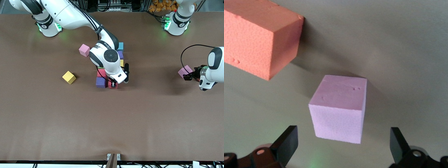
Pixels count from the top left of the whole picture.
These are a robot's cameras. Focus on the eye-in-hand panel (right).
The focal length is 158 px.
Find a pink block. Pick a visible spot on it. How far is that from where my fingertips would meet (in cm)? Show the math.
Where the fingertips would meet: at (344, 135), depth ≈ 16.4 cm
Pink block: at (340, 108), depth ≈ 17.1 cm
Forward = object depth − fingertip depth = 17.1 − 16.4 = 0.7 cm
Right of the fingertips ≈ -0.4 cm
Down from the fingertips ≈ -2.6 cm
Total distance = √(forward² + right² + down²) = √(0.7² + (-0.4)² + (-2.6)²) = 2.7 cm
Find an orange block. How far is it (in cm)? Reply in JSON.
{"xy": [261, 35], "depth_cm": 13.9}
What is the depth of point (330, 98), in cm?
18.5
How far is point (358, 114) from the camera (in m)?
0.171
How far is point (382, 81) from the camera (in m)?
0.217
